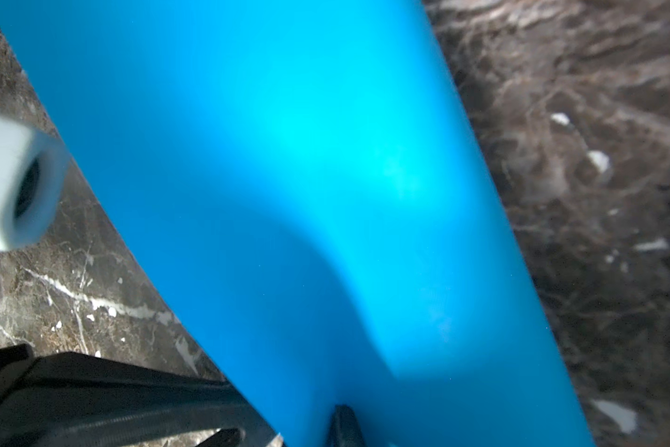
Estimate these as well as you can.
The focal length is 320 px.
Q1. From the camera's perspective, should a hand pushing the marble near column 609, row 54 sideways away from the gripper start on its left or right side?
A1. left

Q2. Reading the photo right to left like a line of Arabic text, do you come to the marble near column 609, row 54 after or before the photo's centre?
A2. before

